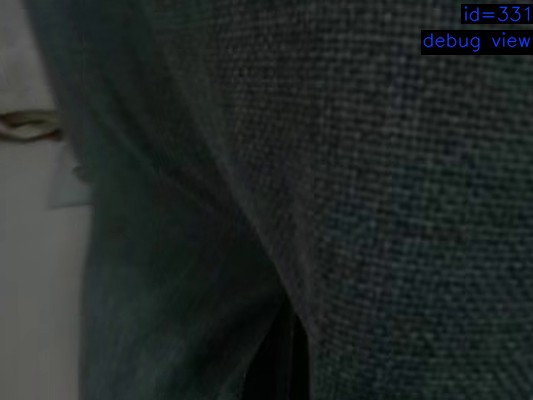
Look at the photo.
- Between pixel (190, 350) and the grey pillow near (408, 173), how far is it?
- 8 cm
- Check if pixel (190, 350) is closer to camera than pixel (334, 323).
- no
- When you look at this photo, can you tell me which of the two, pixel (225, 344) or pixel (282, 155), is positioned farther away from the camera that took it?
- pixel (225, 344)
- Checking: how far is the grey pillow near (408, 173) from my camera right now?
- 5 cm
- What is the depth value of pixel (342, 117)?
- 6 cm
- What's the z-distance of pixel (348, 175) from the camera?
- 6 cm
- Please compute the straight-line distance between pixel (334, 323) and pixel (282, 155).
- 2 cm
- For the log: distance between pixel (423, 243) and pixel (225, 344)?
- 6 cm
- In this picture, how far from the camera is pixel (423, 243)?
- 5 cm
